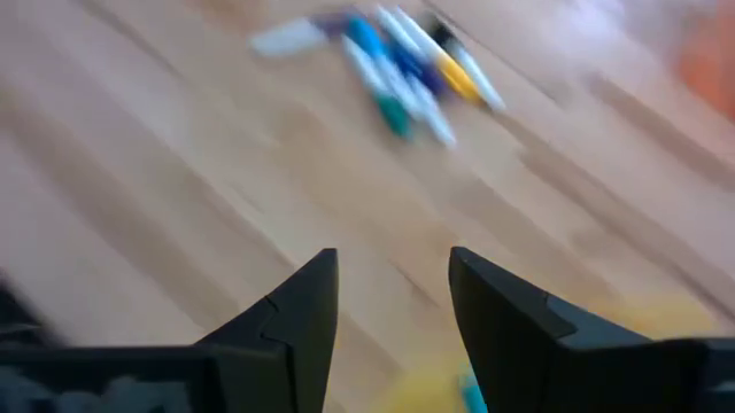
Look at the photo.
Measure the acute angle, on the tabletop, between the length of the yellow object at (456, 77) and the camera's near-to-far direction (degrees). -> ~50°
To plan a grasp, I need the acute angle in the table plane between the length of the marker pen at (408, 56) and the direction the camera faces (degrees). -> ~38°
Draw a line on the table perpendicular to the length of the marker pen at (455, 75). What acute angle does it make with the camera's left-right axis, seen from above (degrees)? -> ~45°
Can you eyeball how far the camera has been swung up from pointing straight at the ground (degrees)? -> ~11°
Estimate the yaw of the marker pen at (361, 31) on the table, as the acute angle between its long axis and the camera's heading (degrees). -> ~36°
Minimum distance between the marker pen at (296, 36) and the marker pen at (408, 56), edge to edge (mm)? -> ~16 millimeters
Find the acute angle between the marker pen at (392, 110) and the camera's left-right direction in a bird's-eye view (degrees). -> ~61°
